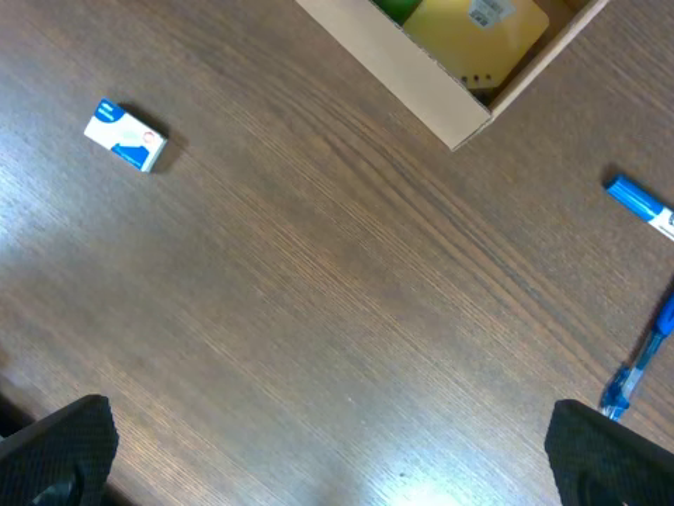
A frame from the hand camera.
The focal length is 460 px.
### What's the as-the-crow-flies distance from the point at (520, 124) to the point at (164, 342) (centimeters)?
Approx. 31.5 cm

### What's the as-the-crow-flies distance from the point at (157, 465) to the point at (656, 38) (centimeters)?
Approx. 49.5 cm

### What's the as-the-crow-flies distance from the point at (417, 467) to the point at (337, 485) (centimeters)?
Approx. 6.4 cm

### What's the distance to the point at (164, 342) from the camera position (centimeters)?
Approx. 35.3 cm

### How far away does the point at (337, 485) sit from the point where this was shot (centimeters)?
Approx. 35.5 cm

